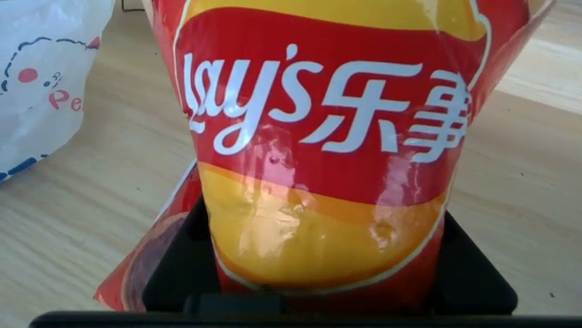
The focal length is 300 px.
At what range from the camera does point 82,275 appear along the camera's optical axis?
19.1cm

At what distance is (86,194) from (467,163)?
0.346 metres

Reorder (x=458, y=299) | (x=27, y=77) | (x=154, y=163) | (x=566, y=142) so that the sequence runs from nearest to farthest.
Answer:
(x=458, y=299), (x=27, y=77), (x=154, y=163), (x=566, y=142)

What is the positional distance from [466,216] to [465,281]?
8.59 inches

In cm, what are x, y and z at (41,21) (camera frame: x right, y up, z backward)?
(-16.1, 9.4, -19.3)

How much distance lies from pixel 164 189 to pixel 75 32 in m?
0.128

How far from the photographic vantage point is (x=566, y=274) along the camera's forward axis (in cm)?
23.4

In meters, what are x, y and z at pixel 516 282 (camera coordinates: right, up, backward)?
(0.168, -0.087, -0.224)

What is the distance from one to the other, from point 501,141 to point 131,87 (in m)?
0.412

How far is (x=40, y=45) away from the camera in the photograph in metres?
0.197

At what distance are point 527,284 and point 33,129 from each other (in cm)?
38.0

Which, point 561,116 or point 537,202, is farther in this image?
point 561,116

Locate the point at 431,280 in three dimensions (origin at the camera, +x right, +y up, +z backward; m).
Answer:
(0.034, -0.027, -0.072)

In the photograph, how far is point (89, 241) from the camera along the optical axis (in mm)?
206

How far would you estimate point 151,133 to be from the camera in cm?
28.1

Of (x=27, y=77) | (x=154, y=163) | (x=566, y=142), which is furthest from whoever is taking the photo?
(x=566, y=142)

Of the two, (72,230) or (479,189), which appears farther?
(479,189)

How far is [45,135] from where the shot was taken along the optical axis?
224 mm

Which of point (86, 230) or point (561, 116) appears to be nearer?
point (86, 230)

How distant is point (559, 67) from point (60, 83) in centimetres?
52.9

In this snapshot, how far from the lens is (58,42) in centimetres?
20.5

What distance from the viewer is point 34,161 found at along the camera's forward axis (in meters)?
0.224

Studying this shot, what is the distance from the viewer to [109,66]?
1.126 feet
